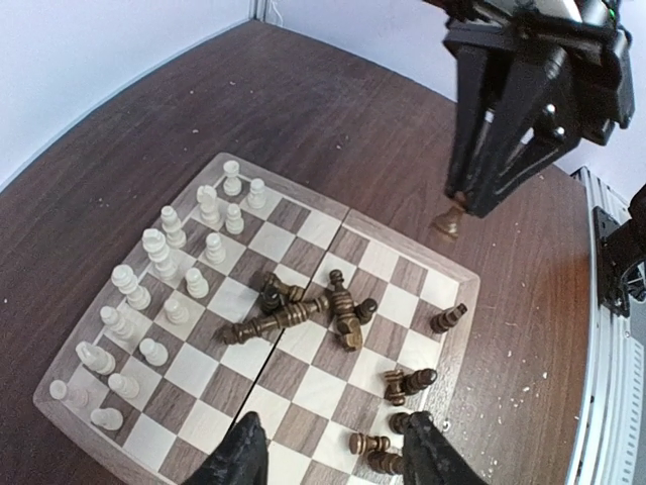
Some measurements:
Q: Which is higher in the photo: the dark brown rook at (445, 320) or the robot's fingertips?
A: the dark brown rook at (445, 320)
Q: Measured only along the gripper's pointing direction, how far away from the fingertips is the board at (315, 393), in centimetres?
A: 10.2 centimetres
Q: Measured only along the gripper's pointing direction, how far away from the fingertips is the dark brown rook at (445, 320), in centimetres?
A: 14.5 centimetres
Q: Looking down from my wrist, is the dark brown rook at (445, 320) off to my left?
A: no
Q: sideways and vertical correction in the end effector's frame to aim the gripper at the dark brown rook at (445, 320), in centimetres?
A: 8.5 centimetres right, then 6.5 centimetres down
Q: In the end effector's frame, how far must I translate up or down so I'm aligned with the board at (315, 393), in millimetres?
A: 97 millimetres down
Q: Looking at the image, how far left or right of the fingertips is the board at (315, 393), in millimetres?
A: 14 millimetres left
